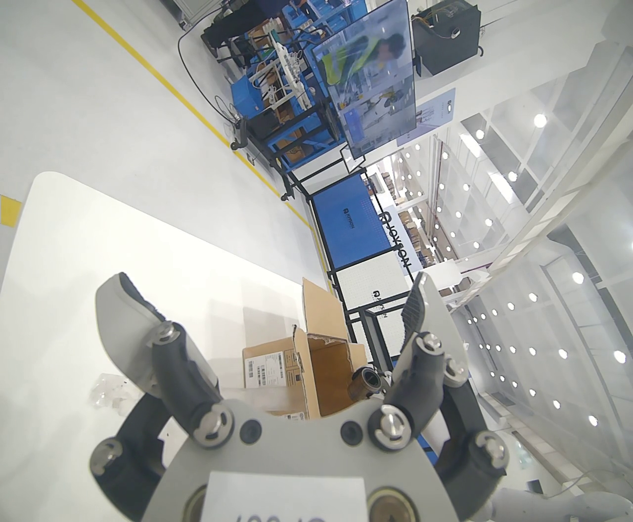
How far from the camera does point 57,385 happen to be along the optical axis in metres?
0.245

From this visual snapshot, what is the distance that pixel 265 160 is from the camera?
3.073m

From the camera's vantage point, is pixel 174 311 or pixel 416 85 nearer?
pixel 174 311

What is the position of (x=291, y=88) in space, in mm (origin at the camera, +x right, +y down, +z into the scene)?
(-117, -1895, 2467)

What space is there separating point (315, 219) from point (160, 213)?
308.6 cm

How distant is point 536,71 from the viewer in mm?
2850

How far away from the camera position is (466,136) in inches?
176.35

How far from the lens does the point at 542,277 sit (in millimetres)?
4506

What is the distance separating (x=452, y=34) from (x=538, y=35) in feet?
3.930

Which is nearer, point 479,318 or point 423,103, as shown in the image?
point 423,103

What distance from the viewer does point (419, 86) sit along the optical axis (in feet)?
10.398

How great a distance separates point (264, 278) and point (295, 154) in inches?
124.89

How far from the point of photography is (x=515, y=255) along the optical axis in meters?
4.758

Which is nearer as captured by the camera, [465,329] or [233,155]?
[233,155]

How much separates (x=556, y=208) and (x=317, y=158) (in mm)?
3935

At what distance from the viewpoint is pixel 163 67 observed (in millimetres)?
1787

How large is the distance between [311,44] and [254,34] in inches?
34.35

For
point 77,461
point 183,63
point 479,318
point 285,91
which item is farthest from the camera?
point 479,318

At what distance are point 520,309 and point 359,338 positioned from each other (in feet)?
15.079

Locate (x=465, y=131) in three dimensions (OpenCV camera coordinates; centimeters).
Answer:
(321.4, -263.8, 447.7)

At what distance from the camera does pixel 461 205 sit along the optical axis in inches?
211.69

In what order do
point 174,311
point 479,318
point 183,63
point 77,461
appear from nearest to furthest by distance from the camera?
point 77,461 → point 174,311 → point 183,63 → point 479,318

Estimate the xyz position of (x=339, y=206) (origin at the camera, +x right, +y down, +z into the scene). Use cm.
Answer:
(62.1, -99.9, 403.3)
